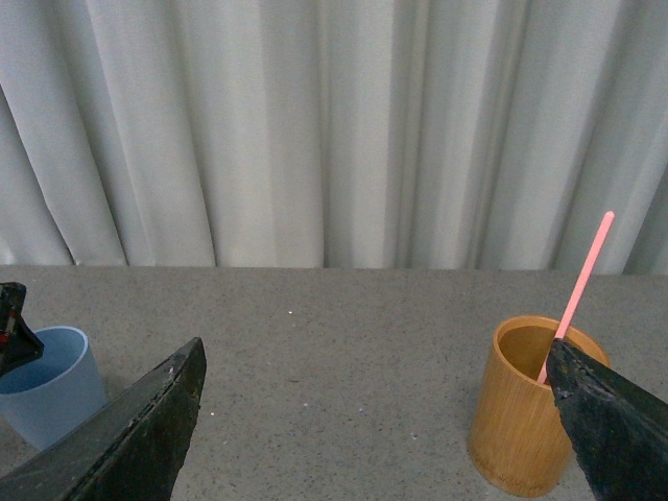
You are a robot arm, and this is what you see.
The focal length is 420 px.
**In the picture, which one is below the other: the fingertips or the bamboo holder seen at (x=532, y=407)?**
the bamboo holder seen at (x=532, y=407)

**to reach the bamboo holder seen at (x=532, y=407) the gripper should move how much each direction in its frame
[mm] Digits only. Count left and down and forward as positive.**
-133, 171, 124

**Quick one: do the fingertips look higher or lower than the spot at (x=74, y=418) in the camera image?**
higher

